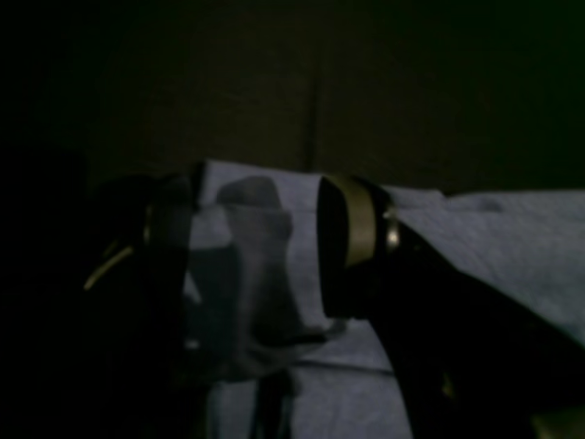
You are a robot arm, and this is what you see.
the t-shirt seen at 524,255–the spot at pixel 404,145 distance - 9.0 cm.
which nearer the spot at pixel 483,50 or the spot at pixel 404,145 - The spot at pixel 404,145.
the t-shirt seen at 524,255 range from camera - 19.6 cm.
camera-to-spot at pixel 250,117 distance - 17.3 cm.
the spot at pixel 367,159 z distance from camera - 19.1 cm.
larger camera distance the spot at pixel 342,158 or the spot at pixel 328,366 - The spot at pixel 342,158.
